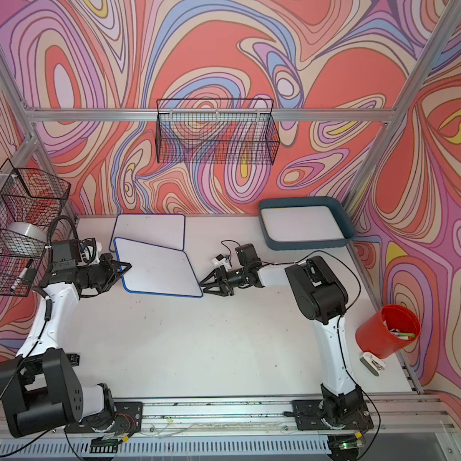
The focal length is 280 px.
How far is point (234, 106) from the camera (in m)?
0.92
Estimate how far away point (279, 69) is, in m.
0.84
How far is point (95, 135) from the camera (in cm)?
98.0
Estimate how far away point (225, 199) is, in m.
1.21
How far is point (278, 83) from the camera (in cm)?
86.8
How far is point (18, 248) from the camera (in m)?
0.74
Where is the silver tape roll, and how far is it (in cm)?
(29, 239), 70.7 cm
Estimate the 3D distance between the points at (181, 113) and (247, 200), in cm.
48.3
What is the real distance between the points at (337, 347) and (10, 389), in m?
0.62
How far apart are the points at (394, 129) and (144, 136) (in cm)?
84.0
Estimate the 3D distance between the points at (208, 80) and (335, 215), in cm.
74.8
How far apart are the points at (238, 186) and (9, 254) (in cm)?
83.1
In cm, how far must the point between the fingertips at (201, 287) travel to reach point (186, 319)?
11.8
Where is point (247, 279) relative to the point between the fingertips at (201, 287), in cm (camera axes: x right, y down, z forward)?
14.0, -4.1, -10.3
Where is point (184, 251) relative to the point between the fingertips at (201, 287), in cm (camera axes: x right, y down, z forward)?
-6.0, -12.3, 12.1
